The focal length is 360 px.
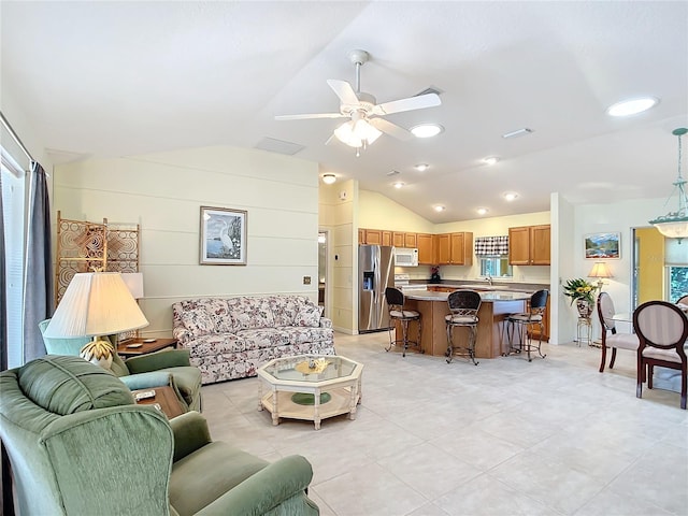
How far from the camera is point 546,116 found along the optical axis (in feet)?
12.9

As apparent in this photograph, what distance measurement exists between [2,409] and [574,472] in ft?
9.86

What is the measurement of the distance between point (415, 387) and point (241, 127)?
368 centimetres

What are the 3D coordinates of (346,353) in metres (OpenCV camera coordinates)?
(0.04, 1.50, 5.70)

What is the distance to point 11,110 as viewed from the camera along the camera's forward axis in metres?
2.40

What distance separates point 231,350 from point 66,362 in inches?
128

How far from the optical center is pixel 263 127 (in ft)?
14.5

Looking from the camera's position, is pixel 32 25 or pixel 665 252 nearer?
pixel 32 25

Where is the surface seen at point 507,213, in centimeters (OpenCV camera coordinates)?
(346, -94, 761)

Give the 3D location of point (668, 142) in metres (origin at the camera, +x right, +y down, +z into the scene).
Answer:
(3.98, -1.42, 4.43)

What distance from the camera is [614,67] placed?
2.91 metres

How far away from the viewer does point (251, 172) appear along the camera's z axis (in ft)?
17.7

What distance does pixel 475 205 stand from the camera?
7.60 meters

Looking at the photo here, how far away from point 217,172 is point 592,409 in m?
5.24

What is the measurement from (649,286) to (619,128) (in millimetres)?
4831

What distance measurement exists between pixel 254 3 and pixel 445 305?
185 inches

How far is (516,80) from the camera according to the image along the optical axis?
3.18 metres

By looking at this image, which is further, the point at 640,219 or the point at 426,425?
the point at 640,219

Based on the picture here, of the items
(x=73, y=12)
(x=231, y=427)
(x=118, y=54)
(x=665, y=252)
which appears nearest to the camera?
(x=73, y=12)

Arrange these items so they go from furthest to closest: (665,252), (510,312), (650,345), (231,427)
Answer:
(665,252) → (510,312) → (650,345) → (231,427)

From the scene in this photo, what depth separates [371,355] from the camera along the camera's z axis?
18.2 feet

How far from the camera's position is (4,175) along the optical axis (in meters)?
2.68

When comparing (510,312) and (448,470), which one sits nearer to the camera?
(448,470)
